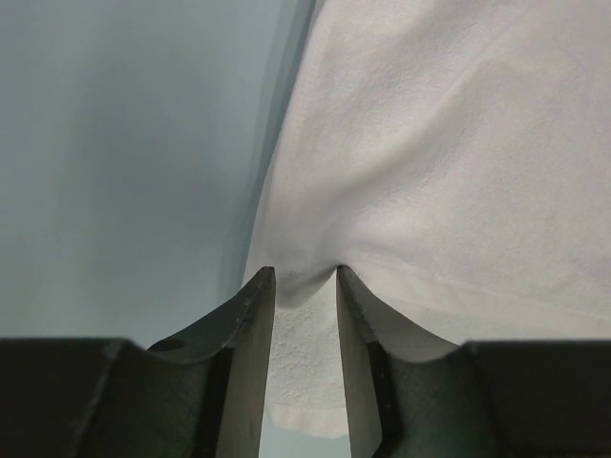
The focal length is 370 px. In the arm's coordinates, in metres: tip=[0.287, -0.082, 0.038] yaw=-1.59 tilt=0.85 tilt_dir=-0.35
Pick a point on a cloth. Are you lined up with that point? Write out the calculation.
Cloth: at (440, 167)
Where the gripper would land if it went straight down: (280, 262)
Offset right in the picture ≈ 0.087 m
Offset up in the picture ≈ 0.045 m
Picture right, in the arm's axes = (cos(yaw), sin(yaw)) = (cos(-1.59), sin(-1.59)) = (-0.019, -1.000)
Picture up, in the arm's axes = (-sin(yaw), cos(yaw)) = (1.000, -0.019)
Move = offset right × picture right + offset up × picture up = 0.087 × (-0.019, -1.000) + 0.045 × (1.000, -0.019) = (0.043, -0.088) m
New position = tip + move = (0.287, -0.082) + (0.043, -0.088) = (0.330, -0.170) m
Distance to move = √(0.043² + (-0.088)²) = 0.098 m
Lined up (within 0.02 m)? 0.098 ≥ 0.02, so no
